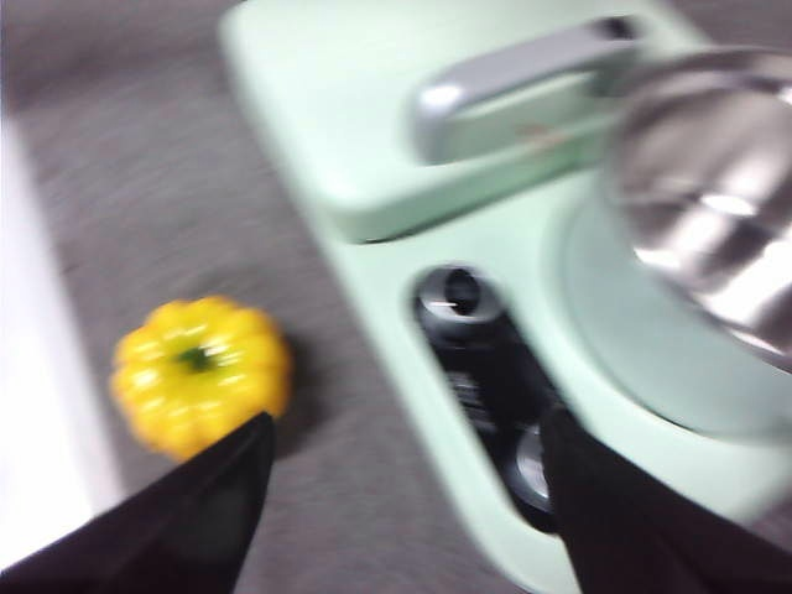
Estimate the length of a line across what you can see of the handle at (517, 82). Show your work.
Real size ≈ 12.0 cm
Endpoints: (413, 130), (633, 30)
Size in pixels = √((633 - 413)² + (130 - 30)²) = 242 px
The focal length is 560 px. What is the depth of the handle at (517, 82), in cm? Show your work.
Distance from the camera = focal length · real size / size in pixels = 560 · 12.0 / 242 = 27.8 cm
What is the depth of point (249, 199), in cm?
36.5
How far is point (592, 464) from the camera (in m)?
0.093
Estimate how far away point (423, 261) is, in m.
0.290
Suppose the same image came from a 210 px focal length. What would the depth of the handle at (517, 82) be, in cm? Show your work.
Distance from the camera = focal length · real size / size in pixels = 210 · 12.0 / 242 = 10.4 cm
